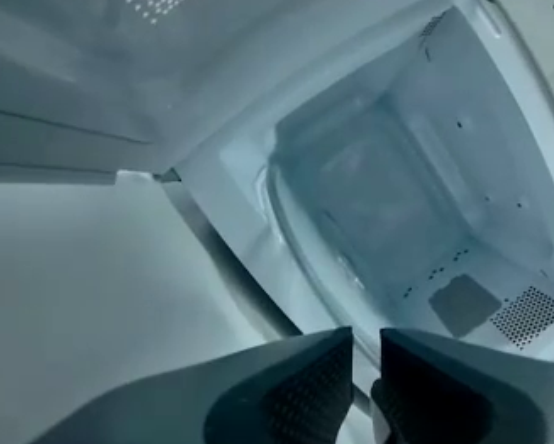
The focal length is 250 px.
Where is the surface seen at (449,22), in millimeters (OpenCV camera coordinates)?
(96, -126, 105)

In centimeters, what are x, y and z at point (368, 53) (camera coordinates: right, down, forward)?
(4.4, -9.4, 11.8)

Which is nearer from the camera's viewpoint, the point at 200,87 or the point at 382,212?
the point at 200,87

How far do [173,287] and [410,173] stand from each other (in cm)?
32.8

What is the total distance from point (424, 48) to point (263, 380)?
8.83 inches

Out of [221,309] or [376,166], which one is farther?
[376,166]

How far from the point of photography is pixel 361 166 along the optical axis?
348 mm

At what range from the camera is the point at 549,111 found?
88 millimetres

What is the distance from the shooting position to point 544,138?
0.094 m

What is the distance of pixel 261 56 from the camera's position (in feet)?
0.311

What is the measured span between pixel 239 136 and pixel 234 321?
106 mm

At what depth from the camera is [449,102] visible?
18.3cm

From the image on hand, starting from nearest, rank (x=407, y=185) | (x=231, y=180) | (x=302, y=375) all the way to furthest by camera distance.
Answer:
(x=302, y=375) < (x=231, y=180) < (x=407, y=185)

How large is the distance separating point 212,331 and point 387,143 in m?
0.319

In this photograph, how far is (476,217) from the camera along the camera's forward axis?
0.280m

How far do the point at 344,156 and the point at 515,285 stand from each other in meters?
0.282

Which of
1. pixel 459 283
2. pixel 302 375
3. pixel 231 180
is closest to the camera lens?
pixel 302 375

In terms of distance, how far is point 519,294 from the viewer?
18.5 cm

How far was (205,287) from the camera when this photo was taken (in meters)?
0.158

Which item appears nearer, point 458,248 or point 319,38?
point 319,38

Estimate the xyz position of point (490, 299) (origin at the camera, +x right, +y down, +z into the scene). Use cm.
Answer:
(23.2, 9.6, 21.6)

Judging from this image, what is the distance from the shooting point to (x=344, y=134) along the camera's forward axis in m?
0.343

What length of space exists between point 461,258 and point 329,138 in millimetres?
272
